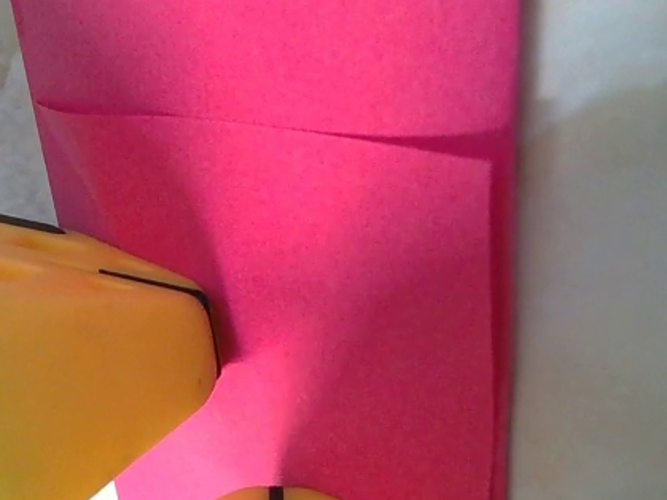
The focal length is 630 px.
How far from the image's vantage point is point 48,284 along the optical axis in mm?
73

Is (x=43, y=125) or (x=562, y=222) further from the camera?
(x=43, y=125)

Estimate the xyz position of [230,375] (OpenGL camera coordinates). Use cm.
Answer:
(-1.5, -1.9, -9.1)

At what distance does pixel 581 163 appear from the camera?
5.2cm

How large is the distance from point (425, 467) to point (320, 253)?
1.05 inches

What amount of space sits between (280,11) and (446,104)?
0.072ft

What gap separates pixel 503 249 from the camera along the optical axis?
5.7 centimetres

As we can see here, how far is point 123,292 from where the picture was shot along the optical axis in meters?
0.078

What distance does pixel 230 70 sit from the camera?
74 millimetres

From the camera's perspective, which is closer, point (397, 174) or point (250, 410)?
point (397, 174)

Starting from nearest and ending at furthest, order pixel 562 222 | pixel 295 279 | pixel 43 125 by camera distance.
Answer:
pixel 562 222 < pixel 295 279 < pixel 43 125

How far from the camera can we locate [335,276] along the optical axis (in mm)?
72

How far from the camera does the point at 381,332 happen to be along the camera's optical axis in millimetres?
69

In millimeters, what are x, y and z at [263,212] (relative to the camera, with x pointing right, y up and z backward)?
(-9, 5, -76)

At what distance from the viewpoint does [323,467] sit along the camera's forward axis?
0.270 ft

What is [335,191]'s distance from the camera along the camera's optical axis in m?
0.068

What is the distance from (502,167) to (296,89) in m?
0.025

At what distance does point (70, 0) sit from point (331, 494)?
0.082m

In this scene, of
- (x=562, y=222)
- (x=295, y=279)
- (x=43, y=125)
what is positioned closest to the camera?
(x=562, y=222)

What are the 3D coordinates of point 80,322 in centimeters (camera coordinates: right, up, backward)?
(-3.0, -0.8, -7.1)

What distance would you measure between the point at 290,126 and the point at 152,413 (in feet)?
0.134

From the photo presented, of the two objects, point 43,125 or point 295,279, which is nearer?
point 295,279
